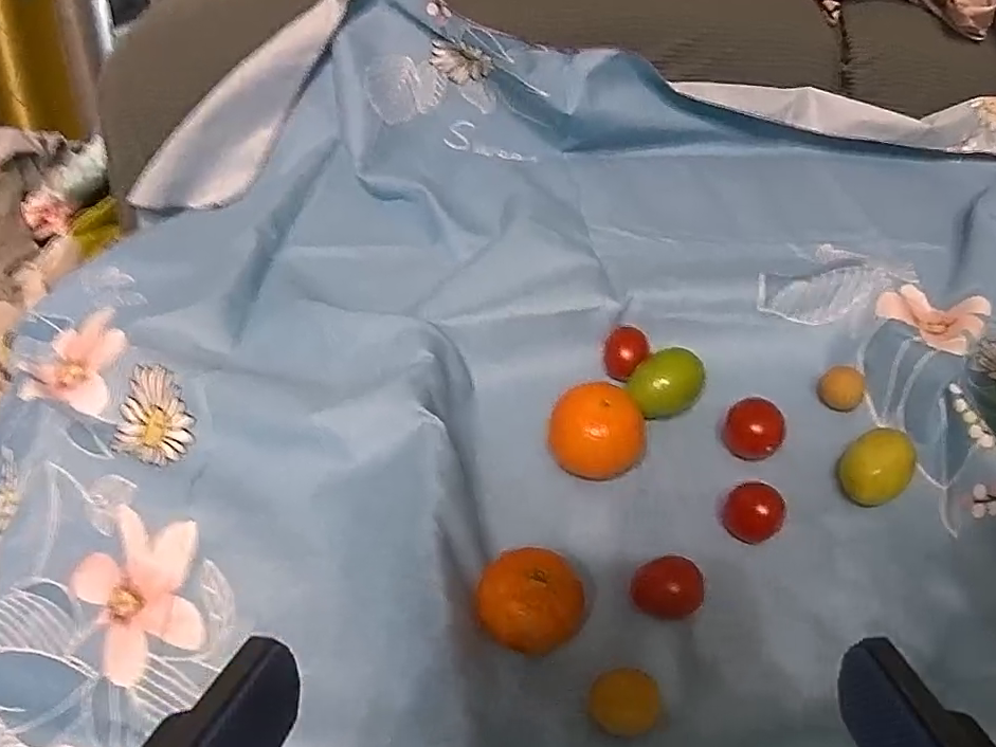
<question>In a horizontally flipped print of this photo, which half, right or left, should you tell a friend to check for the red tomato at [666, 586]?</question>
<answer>left</answer>
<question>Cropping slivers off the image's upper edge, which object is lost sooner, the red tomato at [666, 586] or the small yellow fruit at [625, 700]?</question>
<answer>the red tomato</answer>
